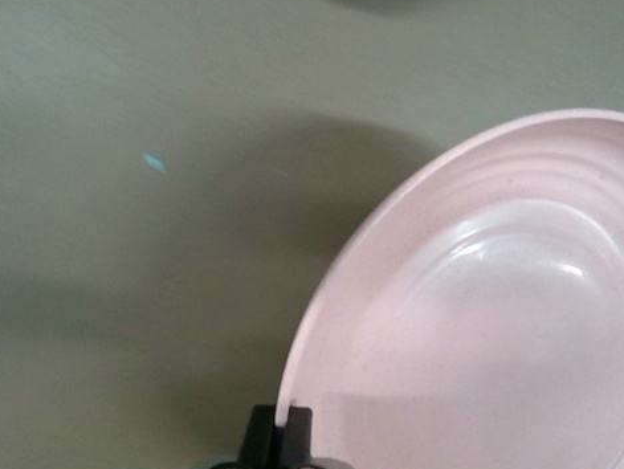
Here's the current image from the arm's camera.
Q1. Can you estimate how far the spot at (350, 342) is from the spot at (364, 225) in centimeters? Roughly is fine. Digits only.
A1. 4

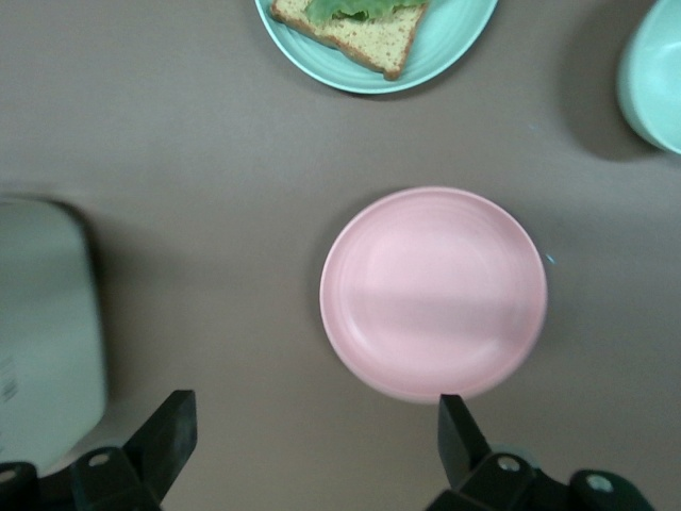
Q2. Can you estimate how far the spot at (570, 167) is from the spot at (646, 111) in centimeters? Roughly is fine. Digits only.
A2. 7

